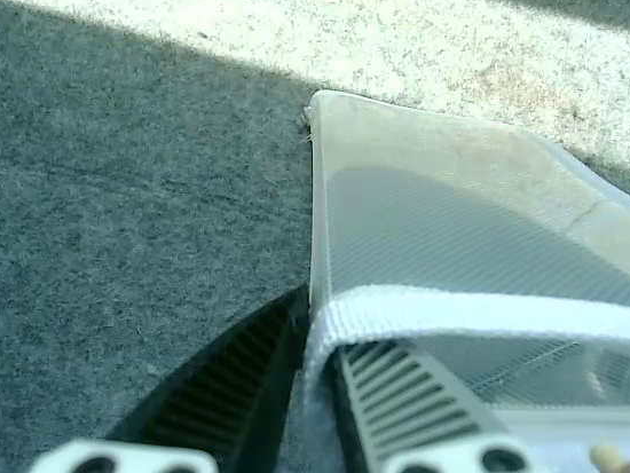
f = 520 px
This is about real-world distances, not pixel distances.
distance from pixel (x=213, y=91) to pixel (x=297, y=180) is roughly 70 mm
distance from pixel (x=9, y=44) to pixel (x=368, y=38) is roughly 203 mm
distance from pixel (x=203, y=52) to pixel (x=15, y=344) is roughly 193 mm
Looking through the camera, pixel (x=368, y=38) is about 295 mm away.
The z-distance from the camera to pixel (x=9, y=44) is 294 mm.
